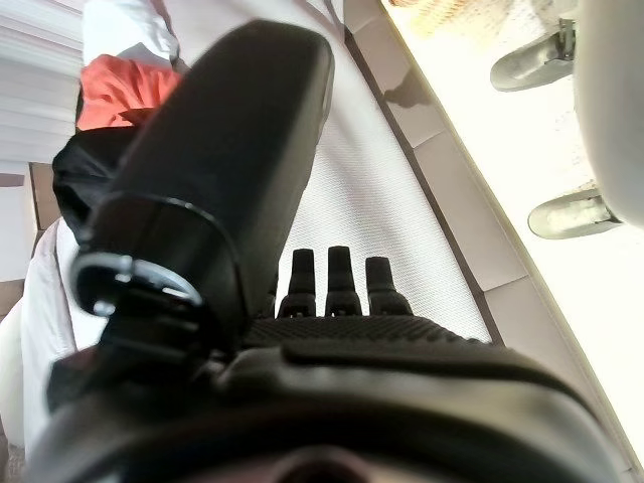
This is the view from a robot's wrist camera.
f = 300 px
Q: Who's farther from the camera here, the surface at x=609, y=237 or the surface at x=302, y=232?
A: The surface at x=609, y=237
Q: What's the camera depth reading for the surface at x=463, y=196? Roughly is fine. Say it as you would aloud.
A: Four hundred two millimetres
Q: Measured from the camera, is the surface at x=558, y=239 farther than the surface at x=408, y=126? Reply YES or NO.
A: YES
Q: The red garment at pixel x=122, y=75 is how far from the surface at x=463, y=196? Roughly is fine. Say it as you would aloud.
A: Four hundred eighty-four millimetres
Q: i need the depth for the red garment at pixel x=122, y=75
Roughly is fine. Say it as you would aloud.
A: Four hundred sixteen millimetres
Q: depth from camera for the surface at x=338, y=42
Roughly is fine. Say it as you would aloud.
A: Four hundred forty-three millimetres
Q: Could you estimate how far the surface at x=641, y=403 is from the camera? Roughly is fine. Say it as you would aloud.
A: Four hundred fifty-one millimetres
